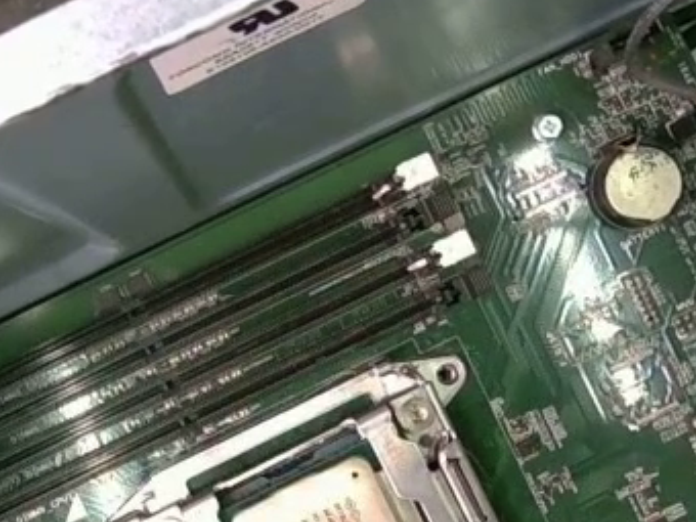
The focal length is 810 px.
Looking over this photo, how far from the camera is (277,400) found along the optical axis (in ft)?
0.680

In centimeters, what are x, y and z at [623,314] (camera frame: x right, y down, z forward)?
(7.2, 1.4, 21.8)

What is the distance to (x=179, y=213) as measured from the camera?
189 millimetres

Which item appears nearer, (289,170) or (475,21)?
(475,21)

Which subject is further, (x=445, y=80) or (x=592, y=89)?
(x=592, y=89)

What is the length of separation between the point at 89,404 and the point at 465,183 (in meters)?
0.114

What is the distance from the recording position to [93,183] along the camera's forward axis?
13.3 centimetres

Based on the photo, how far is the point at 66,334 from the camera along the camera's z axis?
8.05 inches

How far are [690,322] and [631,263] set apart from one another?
0.073 feet

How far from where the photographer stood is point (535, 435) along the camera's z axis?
21.3 centimetres

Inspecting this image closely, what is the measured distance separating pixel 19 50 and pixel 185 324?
5.83 inches

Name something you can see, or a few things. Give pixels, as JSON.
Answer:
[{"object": "white sticker", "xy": [265, 21]}]

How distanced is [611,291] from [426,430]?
0.061 metres

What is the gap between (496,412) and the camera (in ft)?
0.699

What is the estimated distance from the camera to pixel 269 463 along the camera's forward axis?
0.205 metres

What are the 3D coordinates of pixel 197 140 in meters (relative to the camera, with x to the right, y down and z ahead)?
(-0.026, -0.021, 0.140)

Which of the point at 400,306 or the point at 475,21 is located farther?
the point at 400,306

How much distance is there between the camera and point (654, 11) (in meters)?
0.192
